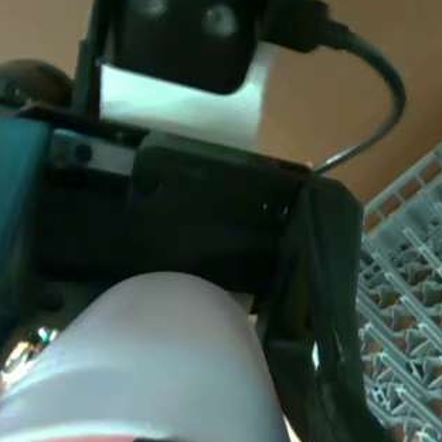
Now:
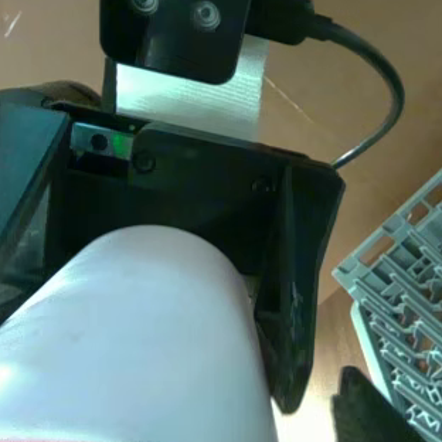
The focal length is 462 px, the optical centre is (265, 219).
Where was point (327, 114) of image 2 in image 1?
[290, 119]
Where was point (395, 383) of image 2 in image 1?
hidden
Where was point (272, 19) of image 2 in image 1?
moved
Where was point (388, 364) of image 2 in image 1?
hidden
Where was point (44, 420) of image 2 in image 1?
on the gripper
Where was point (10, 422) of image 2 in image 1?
on the gripper
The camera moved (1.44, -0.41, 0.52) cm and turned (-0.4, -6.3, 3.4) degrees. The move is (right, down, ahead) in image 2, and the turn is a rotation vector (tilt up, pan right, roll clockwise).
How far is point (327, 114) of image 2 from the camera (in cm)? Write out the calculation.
Match in image 1: (290, 119)
Lens distortion: small
Corrected for the turn = (290, 119) rotated by (0.4, 6.3, -3.4) degrees = (335, 112)
Shift in x = 335 - 327 = 8 px, too small to triangulate
Depth ≈ 74.5 cm
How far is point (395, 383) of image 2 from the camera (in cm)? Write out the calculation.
Match in image 1: hidden, so can't triangulate
Depth ≈ 56.5 cm
